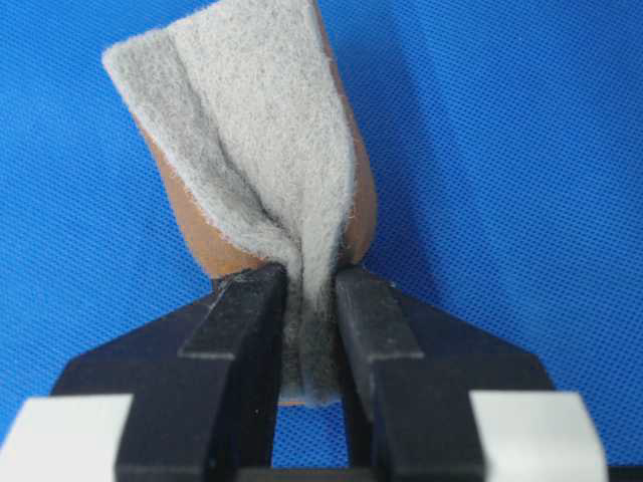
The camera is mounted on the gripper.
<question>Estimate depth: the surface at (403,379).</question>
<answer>About 8.0 centimeters</answer>
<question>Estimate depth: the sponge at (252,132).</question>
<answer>About 15.6 centimeters</answer>
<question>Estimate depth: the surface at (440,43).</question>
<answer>About 19.6 centimeters</answer>
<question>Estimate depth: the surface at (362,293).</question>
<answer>About 11.5 centimeters</answer>
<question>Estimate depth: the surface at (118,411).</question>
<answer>About 7.2 centimeters</answer>
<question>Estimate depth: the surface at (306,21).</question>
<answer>About 15.4 centimeters</answer>
